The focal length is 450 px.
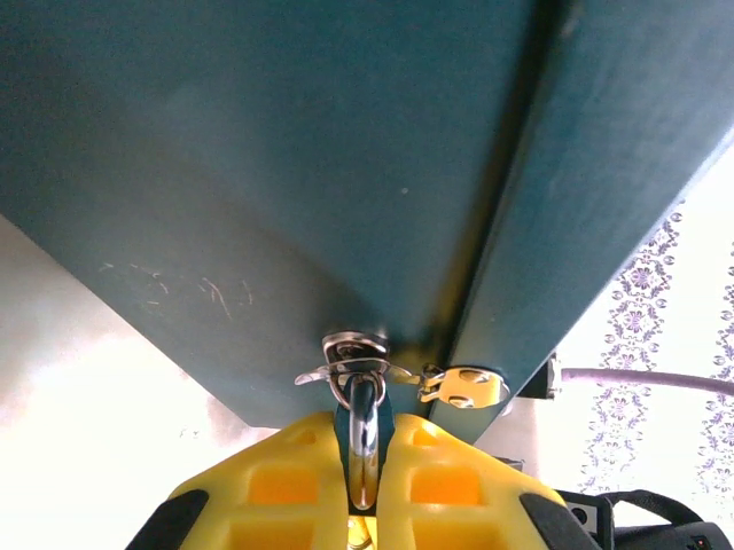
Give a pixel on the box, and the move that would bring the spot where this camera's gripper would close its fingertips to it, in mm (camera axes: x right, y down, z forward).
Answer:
(288,172), offset (-10, -48, -36)

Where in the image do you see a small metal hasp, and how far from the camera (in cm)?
[353, 350], 8.6 cm

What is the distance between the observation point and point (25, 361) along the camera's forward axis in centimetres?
8.5

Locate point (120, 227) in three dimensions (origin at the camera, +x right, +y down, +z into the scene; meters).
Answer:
(-0.040, -0.009, 0.075)

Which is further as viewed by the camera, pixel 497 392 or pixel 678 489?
pixel 678 489

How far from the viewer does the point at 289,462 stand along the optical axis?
72 millimetres

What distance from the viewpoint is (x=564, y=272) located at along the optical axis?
6.4cm

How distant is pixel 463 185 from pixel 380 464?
47 millimetres

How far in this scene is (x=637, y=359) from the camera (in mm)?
602

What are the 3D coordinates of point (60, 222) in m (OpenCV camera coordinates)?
(-0.051, -0.010, 0.076)

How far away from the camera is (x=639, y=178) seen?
0.05m

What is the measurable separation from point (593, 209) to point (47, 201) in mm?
80

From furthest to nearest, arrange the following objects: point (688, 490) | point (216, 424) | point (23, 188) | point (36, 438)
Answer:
1. point (688, 490)
2. point (216, 424)
3. point (36, 438)
4. point (23, 188)

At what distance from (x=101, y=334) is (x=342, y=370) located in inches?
2.32

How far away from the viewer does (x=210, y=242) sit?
0.240 feet

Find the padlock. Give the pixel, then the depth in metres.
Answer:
(364, 440), 0.073 metres

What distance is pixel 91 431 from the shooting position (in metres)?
0.11

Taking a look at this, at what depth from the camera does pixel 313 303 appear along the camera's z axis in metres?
0.08

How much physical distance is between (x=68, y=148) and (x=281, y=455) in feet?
0.18

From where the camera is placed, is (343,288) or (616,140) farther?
(343,288)
